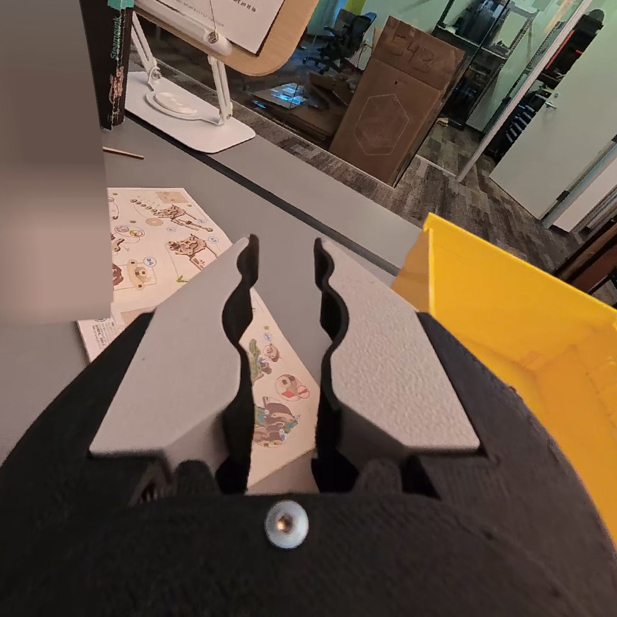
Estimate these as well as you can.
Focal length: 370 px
How far back from the instruction booklet at pixel <167, 247> is the point at <296, 297> along the optical axis (centimeters)?
Answer: Around 4.8 centimetres.
Camera distance of the black box at pixel <114, 39> (centimeters)?
Answer: Around 34.1 centimetres.
What distance is there between the instruction booklet at pixel <167, 247> and the point at <228, 473> (centimeters)?
Answer: Around 18.6 centimetres.
Is the point at <228, 473> farther from the camera than the point at <402, 246>, or is it the other way around?
Answer: The point at <402, 246>.
